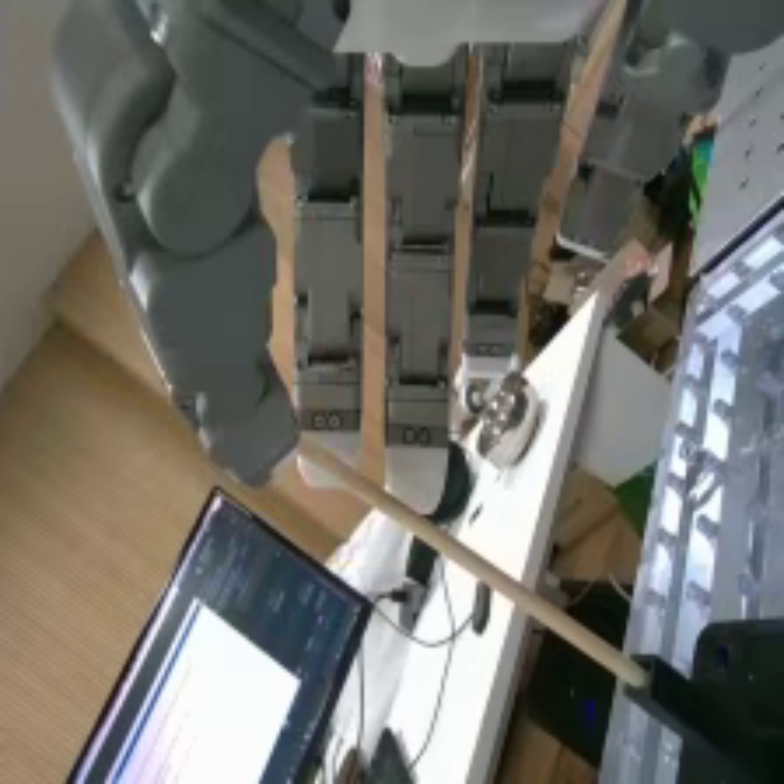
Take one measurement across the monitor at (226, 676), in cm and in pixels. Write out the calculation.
Real span ~ 31.5 cm
Edges: (144, 635), (322, 725)
Apparent span = sqrt((322 - 144)**2 + (725 - 635)**2) = 199 px
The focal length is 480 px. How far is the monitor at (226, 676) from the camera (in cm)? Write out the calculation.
Distance from the camera = focal length * real span / apparent span = 480 * 31.5 / 199 = 76.0 cm
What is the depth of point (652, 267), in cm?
192.8
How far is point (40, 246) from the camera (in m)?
2.21
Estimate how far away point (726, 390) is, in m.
0.25
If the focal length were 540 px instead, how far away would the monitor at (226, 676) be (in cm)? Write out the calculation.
Distance from the camera = focal length * real span / apparent span = 540 * 31.5 / 199 = 85.5 cm
